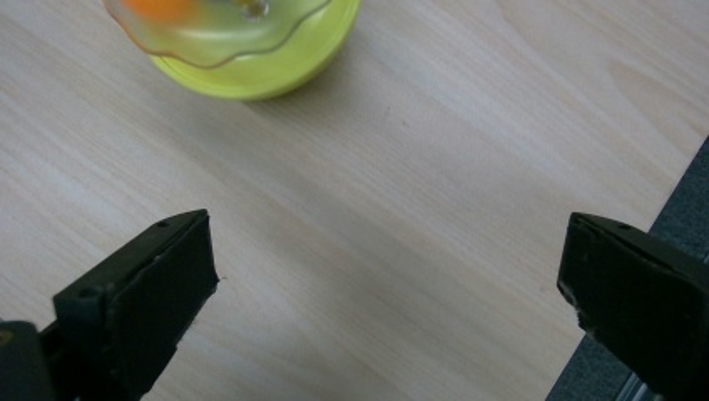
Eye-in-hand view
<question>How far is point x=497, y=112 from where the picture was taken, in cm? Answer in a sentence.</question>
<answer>Measured from the camera, point x=497, y=112 is 16.8 centimeters away.</answer>
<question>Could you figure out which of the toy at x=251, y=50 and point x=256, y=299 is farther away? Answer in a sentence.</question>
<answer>Of the toy at x=251, y=50 and point x=256, y=299, the one farther from the camera is point x=256, y=299.</answer>
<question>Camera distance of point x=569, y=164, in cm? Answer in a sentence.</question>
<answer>Looking through the camera, point x=569, y=164 is about 16.8 centimeters away.</answer>
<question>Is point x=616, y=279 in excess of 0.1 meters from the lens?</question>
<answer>no</answer>
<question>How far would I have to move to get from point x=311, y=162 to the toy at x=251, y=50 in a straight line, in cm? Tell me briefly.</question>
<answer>Straight-line distance, point x=311, y=162 to the toy at x=251, y=50: 6.2 centimeters.</answer>
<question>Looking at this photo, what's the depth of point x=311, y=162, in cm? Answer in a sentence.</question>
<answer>The camera sees point x=311, y=162 at a depth of 16.4 centimeters.</answer>
